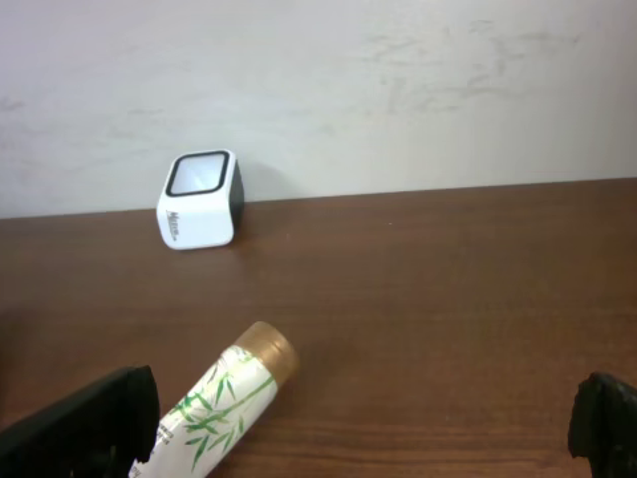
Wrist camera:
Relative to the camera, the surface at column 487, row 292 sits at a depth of 39 cm.
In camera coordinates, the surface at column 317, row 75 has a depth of 56 cm.
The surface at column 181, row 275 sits 50 cm from the camera.
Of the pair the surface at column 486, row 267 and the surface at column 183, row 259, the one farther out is the surface at column 183, row 259.
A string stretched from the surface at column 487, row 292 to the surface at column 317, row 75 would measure 35 cm.
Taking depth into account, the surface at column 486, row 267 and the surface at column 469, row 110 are 24 cm apart.
